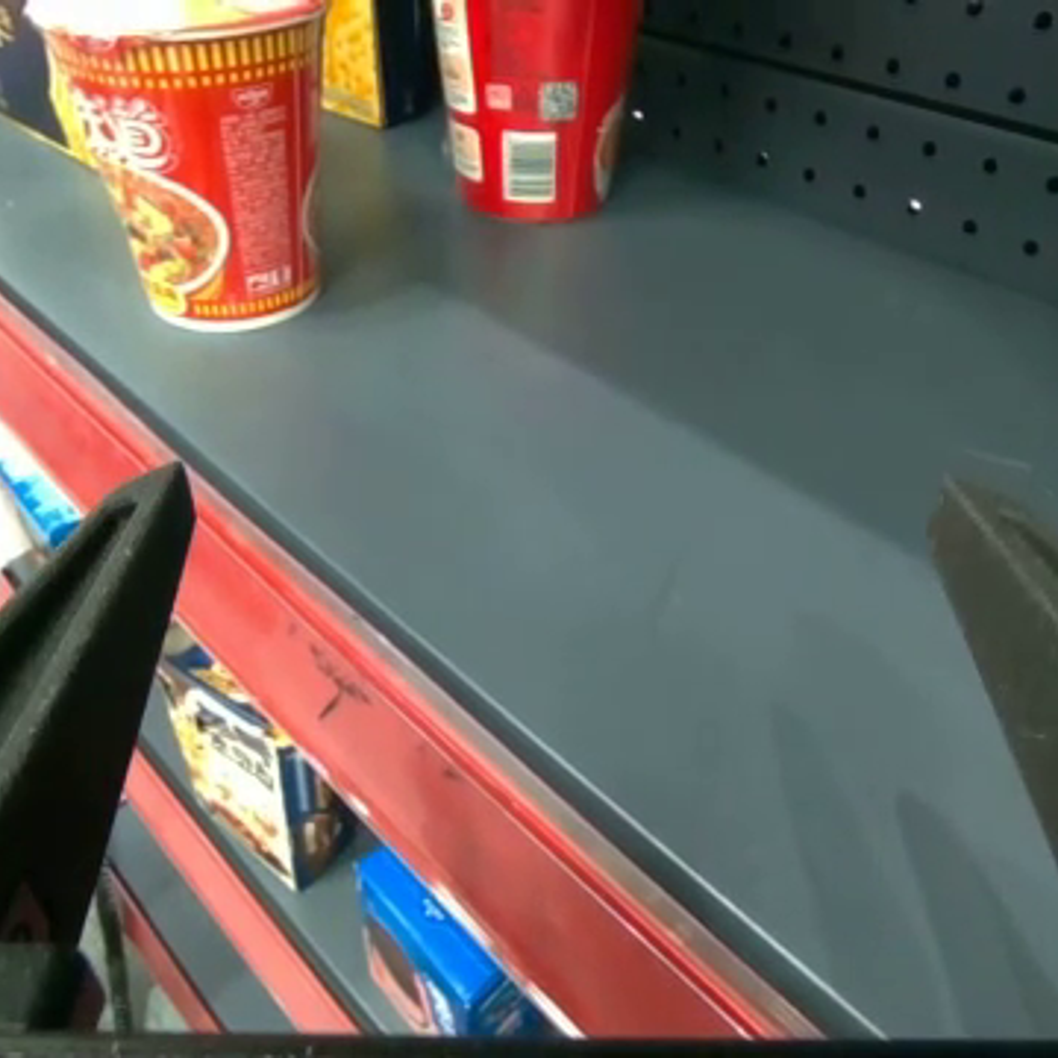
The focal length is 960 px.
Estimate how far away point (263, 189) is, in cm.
34.2
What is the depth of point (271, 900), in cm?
62.9
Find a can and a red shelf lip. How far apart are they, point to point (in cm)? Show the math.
Can: at (533, 54), depth ≈ 38.9 cm
Red shelf lip: at (630, 971), depth ≈ 21.7 cm
Difference across the image ≈ 29.3 cm
Depth difference = 38.9 - 21.7 = 17.2 cm
Distance = sqrt(difference across the image^2 + depth difference^2) = sqrt(29.3^2 + 17.2^2) = 34.0 cm
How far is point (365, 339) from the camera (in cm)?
36.0
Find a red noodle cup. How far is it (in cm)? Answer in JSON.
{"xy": [192, 72], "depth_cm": 30.3}
